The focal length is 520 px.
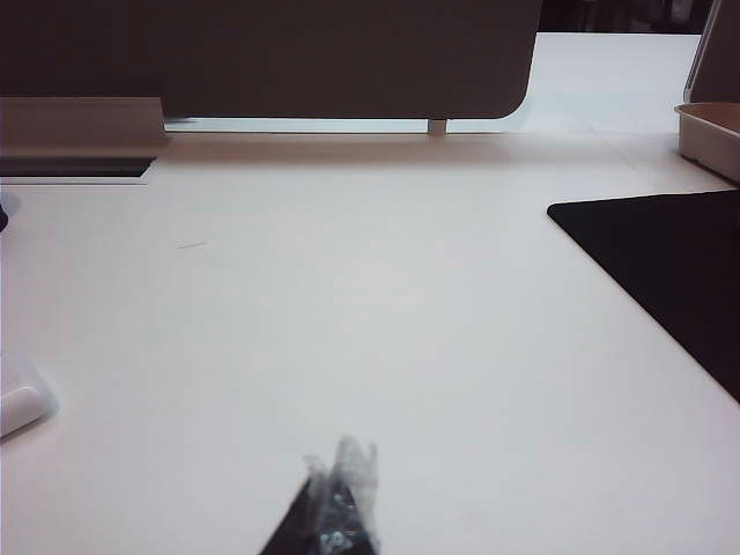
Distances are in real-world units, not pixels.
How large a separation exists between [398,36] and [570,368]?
42.8 centimetres

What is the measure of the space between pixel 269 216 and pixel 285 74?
22.3 cm

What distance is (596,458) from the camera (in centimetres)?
25.6

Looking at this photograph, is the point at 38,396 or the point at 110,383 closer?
the point at 38,396

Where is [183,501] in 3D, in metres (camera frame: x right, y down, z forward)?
(-0.086, 0.101, 0.236)

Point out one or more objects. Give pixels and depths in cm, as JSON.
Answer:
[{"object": "case", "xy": [22, 406], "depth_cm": 26.3}, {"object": "black mat", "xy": [666, 272], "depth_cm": 39.3}]

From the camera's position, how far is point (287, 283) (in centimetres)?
37.8

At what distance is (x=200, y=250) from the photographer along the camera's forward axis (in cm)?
41.6

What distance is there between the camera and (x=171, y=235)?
0.438 metres

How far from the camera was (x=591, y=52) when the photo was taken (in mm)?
1076

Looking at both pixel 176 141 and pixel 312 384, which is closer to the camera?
pixel 312 384

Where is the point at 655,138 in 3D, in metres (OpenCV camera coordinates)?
(0.342, -0.169, 0.649)

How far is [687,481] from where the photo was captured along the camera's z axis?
0.246 meters

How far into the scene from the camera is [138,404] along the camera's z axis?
0.929ft

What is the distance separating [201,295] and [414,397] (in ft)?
0.561

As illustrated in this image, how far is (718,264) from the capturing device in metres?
0.402

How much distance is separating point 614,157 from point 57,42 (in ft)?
2.060

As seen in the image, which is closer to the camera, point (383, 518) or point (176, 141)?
point (383, 518)
